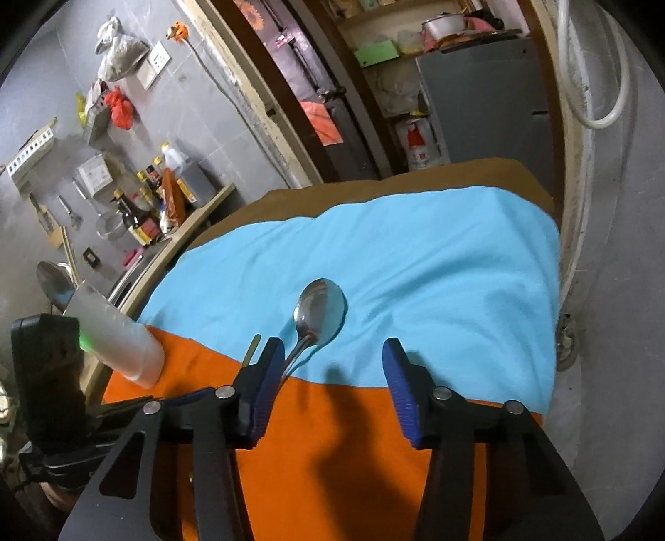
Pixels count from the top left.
Query: If you measured from the camera, how much farther would the spot at (x=178, y=232) be than the spot at (x=344, y=453)?
Result: ~54.6 cm
Query: Compared with the spot at (x=432, y=446), is the spot at (x=433, y=246) closer to the camera? Write 1 for yes and 0 for no.
Result: 0
Query: How far away from the viewer does the spot at (x=149, y=407) sit?
Result: ~6.2 cm
